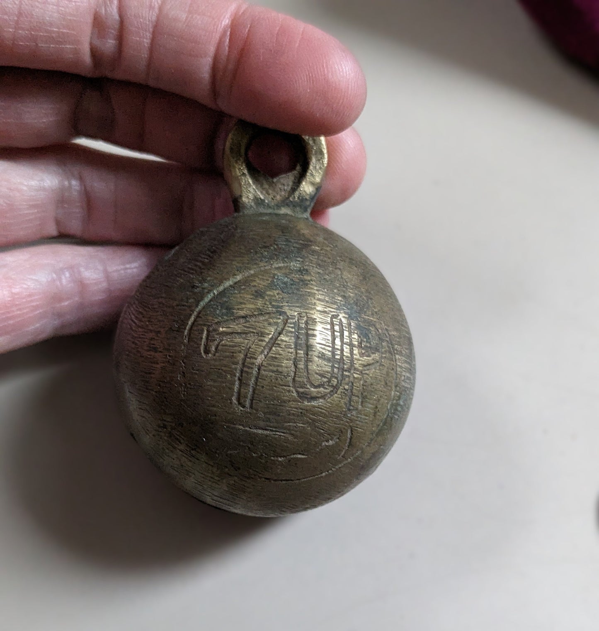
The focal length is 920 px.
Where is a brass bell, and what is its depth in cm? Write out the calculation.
Pixel: (265, 351)
Edge pixels: (262, 515), (265, 130)
Size in pixels = √((265 - 262)² + (515 - 130)²) = 385 px
True size ≈ 6.3 cm
Depth = focal length × true size / size in pixels = 920 × 6.3 / 385 = 15.1 cm
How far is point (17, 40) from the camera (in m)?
0.160
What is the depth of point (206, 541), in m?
0.180
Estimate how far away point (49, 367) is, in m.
0.189
